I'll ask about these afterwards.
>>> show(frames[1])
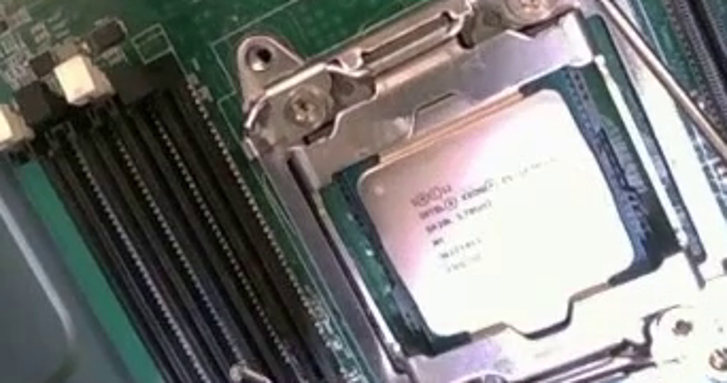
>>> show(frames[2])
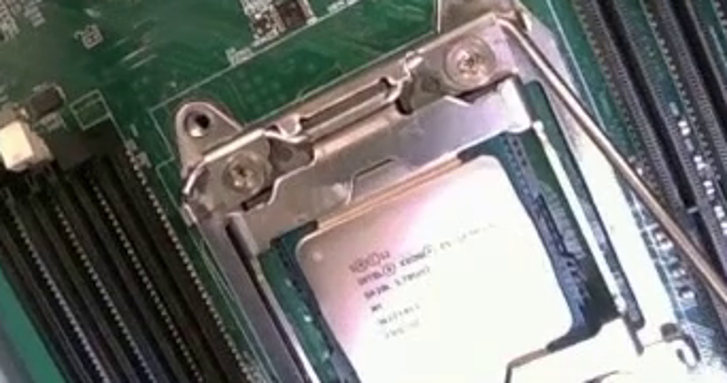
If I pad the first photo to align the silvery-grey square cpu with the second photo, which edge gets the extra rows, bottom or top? top
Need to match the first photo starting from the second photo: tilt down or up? down
